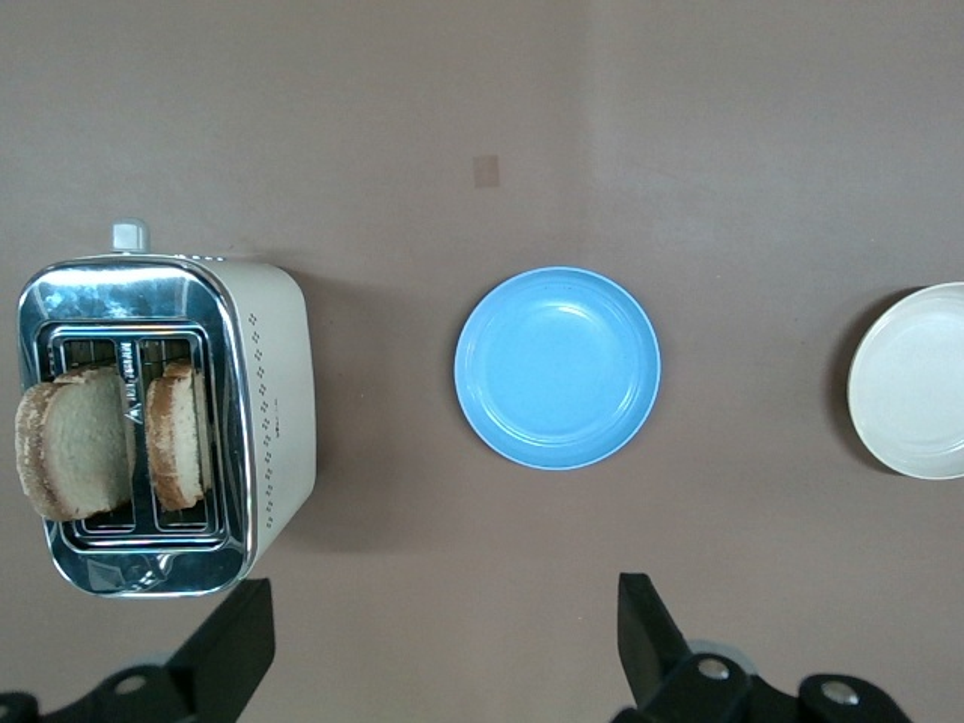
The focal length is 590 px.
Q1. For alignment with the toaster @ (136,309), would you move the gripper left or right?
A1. Going by the photo, left.

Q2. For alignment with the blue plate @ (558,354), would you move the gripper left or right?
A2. Going by the photo, right.

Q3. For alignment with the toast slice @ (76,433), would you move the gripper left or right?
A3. Going by the photo, left.

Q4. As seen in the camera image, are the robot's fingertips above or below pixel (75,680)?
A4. The robot's fingertips appear above pixel (75,680) in the camera image.

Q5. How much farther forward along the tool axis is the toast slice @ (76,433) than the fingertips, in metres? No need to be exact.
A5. Estimated 0.22 metres.

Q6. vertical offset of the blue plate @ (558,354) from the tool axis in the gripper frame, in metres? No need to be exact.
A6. It's 0.04 metres up.

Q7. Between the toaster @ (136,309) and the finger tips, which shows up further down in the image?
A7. In the image, the finger tips appear further down.

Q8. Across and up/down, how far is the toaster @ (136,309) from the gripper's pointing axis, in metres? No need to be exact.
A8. The gripper should go 0.23 metres left and 0.08 metres up.

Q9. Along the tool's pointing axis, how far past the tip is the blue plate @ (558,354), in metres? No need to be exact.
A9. About 0.42 metres, forward only.

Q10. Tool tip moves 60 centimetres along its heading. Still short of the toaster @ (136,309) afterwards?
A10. No.

